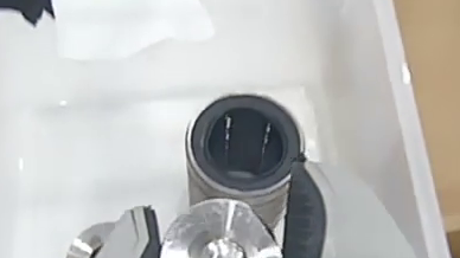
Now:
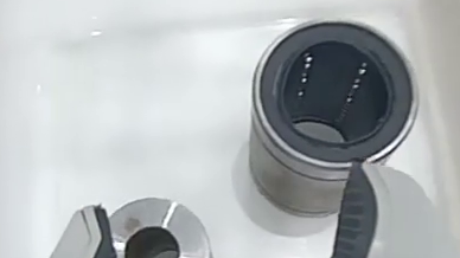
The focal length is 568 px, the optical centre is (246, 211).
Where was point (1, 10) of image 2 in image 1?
out of view
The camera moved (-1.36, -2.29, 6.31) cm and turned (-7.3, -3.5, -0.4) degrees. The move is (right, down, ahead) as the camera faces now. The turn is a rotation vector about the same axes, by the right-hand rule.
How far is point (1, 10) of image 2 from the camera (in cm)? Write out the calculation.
In image 1: out of view, so can't triangulate
Depth ≈ 24.2 cm
